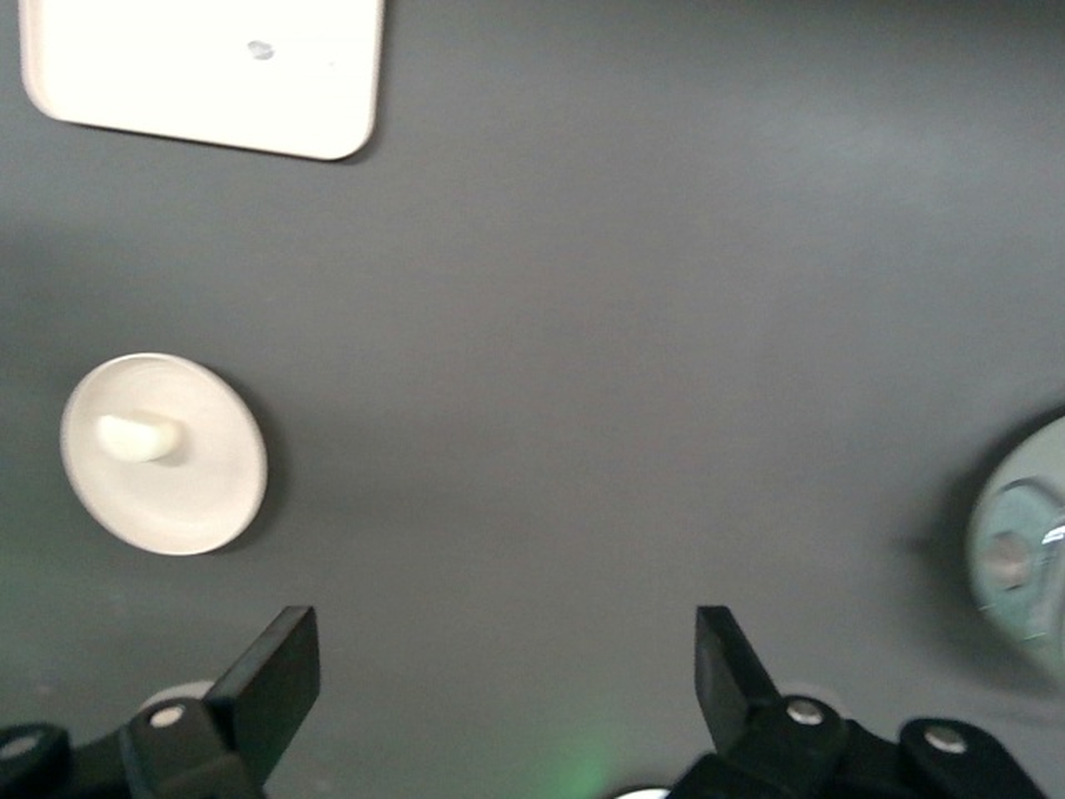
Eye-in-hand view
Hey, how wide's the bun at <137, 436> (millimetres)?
Somewhere near 39 mm.

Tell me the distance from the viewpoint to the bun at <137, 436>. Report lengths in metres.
Somewhere near 0.575 m.

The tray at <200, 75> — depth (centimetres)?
About 54.1 cm from the camera.

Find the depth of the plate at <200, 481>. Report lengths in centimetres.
Approximately 61.8 cm.

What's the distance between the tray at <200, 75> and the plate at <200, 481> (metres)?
approx 0.365 m

